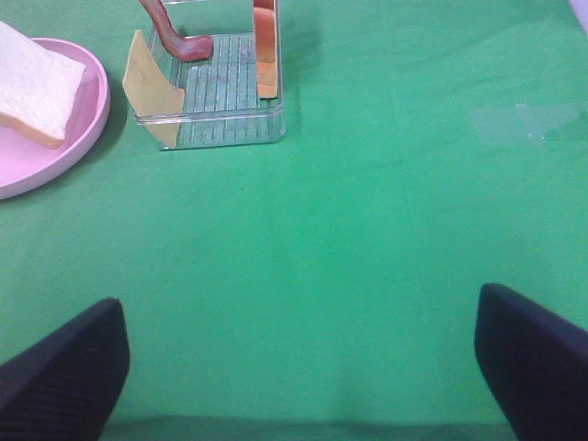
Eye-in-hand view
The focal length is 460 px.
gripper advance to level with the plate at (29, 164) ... 12.6 inches
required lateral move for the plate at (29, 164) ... left
